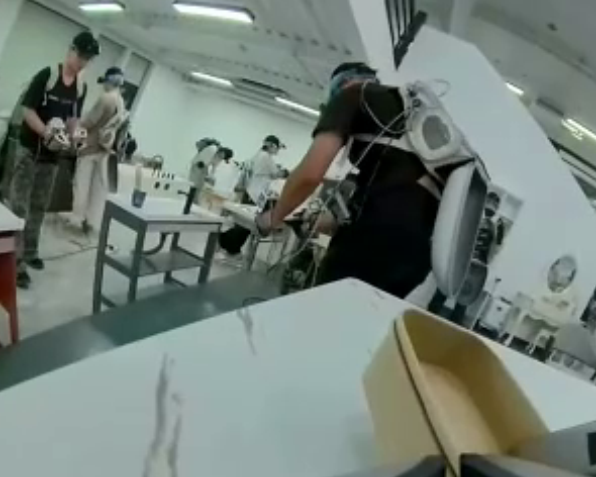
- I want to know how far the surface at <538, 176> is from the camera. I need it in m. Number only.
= 3.23
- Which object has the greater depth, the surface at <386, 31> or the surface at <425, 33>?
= surface at <425, 33>
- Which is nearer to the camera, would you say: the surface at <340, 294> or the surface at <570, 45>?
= surface at <340, 294>
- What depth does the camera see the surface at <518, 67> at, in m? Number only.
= 5.88
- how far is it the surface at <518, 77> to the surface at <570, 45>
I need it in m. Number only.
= 1.97
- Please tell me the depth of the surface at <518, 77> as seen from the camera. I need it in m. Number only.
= 6.16
